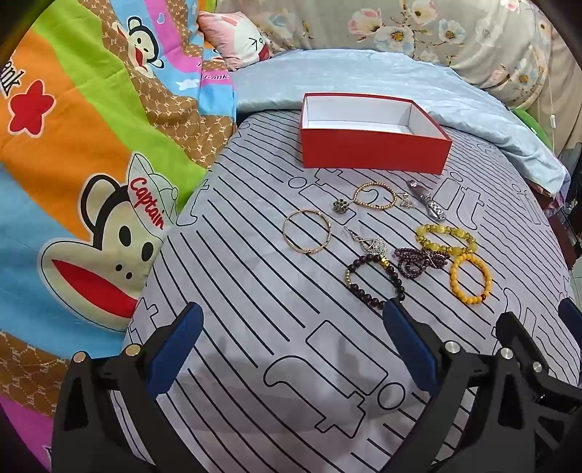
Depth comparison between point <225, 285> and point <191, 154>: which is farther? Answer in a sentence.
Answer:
That's point <191, 154>.
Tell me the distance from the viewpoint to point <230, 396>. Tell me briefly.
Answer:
150 millimeters from the camera.
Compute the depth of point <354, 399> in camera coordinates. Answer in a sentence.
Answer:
It's 142 millimeters away.
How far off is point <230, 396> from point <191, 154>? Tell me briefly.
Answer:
roughly 428 millimeters
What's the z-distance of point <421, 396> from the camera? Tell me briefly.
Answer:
Roughly 131 millimeters.
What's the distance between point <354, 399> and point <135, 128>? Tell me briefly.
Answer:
About 409 millimeters, straight-line.
